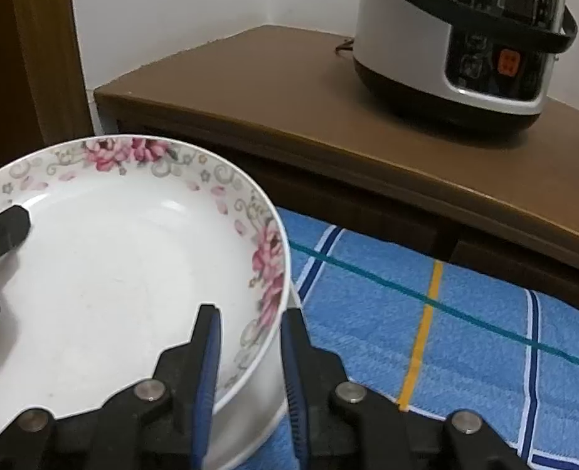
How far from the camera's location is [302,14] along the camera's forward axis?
601 millimetres

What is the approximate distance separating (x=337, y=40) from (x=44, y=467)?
64.2cm

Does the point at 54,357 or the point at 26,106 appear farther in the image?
the point at 26,106

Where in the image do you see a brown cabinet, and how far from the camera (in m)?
(258, 119), 0.312 m

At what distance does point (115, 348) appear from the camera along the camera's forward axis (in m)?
0.138

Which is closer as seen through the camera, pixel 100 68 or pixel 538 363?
pixel 538 363

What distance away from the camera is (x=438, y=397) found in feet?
0.603

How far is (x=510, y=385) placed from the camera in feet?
0.616

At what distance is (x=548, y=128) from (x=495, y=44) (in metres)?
0.211

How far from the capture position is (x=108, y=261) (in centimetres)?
16.3

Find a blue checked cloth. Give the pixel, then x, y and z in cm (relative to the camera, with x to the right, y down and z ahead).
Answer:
(509, 344), at (14.2, 7.1, 21.0)

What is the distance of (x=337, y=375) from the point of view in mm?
87

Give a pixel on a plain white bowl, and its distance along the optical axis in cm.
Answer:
(251, 426), 15.8 cm

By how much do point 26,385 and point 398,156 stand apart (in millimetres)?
276

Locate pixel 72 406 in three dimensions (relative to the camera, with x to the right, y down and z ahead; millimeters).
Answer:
(-81, 67, 119)

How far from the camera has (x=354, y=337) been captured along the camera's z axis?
0.692ft

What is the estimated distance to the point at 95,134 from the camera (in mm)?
380

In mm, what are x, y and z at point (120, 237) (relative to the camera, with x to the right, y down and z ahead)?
(-81, 2, 172)

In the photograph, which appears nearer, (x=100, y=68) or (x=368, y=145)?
(x=368, y=145)

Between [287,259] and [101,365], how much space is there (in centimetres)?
8.5
